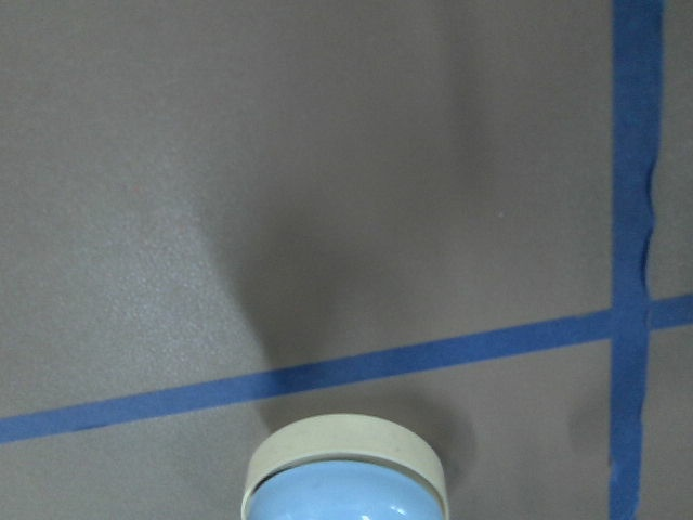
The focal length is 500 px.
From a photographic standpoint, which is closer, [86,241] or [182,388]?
[86,241]

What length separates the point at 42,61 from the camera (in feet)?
0.382

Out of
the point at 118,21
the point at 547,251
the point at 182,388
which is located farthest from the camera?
the point at 182,388

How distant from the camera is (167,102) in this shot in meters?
0.121

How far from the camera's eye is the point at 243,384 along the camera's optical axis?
16.3cm

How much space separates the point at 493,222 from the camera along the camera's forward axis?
13.5 centimetres

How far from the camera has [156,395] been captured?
0.546 ft

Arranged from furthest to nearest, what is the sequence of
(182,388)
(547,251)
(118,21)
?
(182,388) → (547,251) → (118,21)

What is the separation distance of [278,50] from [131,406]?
125 millimetres

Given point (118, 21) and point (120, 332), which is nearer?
point (118, 21)

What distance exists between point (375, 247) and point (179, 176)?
55mm

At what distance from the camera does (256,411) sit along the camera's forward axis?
0.169 m

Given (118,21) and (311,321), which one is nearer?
(118,21)

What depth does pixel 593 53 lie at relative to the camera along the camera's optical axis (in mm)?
114

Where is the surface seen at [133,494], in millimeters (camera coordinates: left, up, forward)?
(81, -88, 191)

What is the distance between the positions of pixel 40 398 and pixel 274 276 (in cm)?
9.5

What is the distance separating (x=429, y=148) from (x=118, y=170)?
0.080 meters

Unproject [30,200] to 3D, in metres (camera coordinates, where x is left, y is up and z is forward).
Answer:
(0.084, 0.016, 0.134)

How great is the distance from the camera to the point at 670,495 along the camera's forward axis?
18.2 cm

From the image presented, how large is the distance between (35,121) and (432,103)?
0.097 meters

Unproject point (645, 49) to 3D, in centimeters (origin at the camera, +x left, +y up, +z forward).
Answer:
(-6.8, 4.8, 11.3)

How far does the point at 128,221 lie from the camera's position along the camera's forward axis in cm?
13.7
